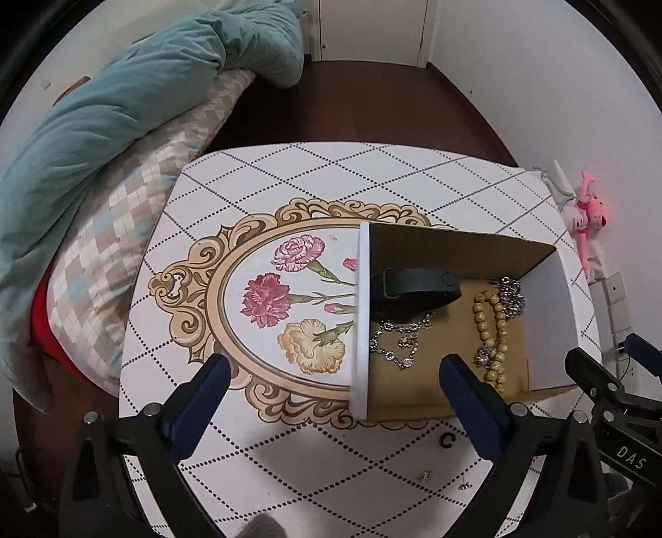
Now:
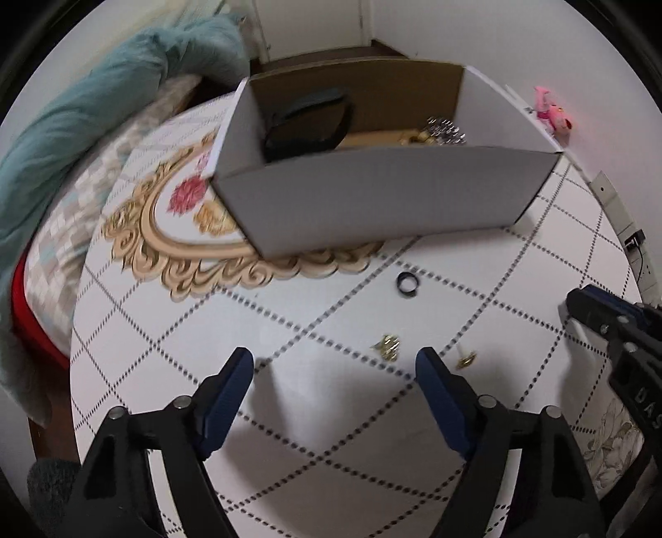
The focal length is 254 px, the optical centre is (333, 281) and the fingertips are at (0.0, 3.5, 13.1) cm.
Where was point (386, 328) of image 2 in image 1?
[427, 467]
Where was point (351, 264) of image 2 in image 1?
[415, 422]
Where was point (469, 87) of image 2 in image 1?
[546, 268]
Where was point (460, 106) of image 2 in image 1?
[531, 275]
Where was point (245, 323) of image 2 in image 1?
[333, 453]
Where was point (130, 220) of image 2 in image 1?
[192, 298]
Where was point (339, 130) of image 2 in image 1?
[438, 304]
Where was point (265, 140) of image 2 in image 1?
[376, 301]
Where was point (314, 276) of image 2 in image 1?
[389, 428]
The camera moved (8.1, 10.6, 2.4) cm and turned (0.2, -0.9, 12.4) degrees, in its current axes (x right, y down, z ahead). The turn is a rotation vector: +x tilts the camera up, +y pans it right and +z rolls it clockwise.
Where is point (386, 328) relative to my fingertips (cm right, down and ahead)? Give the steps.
In image 1: (427, 467)
Lens distortion: too large to triangulate
Estimated depth: about 13.0 cm
Right of the camera = (x - centre x) * depth / focal length = (386 - 333) * 13.0 / 254 = 2.7 cm
Down from the camera = (y - centre y) * depth / focal length = (328 - 281) * 13.0 / 254 = 2.4 cm
Offset = (right, down, depth) - fingertips = (2.7, 2.4, 13.0) - (0.0, 3.5, 13.1) = (2.7, -1.1, -0.1) cm
Between the fingers? maybe
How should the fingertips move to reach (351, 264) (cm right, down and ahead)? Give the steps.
In image 1: (415, 422)
Lens distortion: too large to triangulate
Estimated depth: about 14.7 cm
Right of the camera = (x - centre x) * depth / focal length = (351 - 333) * 14.7 / 254 = 1.0 cm
Down from the camera = (y - centre y) * depth / focal length = (264 - 281) * 14.7 / 254 = -1.0 cm
Offset = (right, down, depth) - fingertips = (1.0, -1.0, 14.7) - (0.0, 3.5, 13.1) = (1.0, -4.5, 1.6) cm
Between the fingers? no
